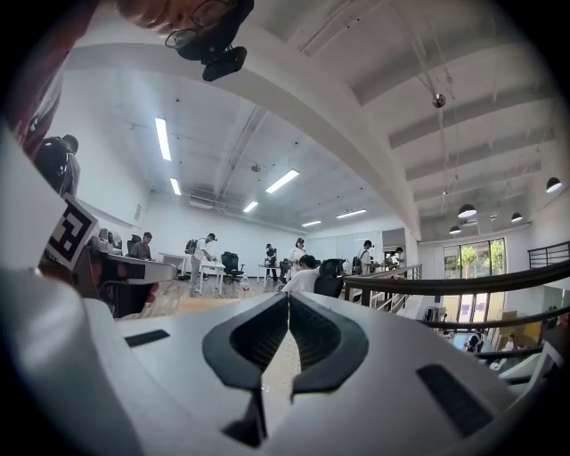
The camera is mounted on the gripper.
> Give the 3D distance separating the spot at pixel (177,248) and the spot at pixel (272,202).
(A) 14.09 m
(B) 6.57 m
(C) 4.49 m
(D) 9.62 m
C
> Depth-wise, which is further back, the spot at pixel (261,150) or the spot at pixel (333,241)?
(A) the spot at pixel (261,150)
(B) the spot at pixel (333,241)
B
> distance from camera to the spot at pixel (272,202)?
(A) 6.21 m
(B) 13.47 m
A
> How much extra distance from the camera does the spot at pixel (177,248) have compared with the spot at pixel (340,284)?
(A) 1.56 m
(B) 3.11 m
B
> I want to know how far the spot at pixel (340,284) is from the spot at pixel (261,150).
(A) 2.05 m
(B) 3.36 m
B
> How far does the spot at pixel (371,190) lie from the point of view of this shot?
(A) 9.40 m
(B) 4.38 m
B
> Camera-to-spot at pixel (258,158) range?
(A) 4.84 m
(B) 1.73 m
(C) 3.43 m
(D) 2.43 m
C
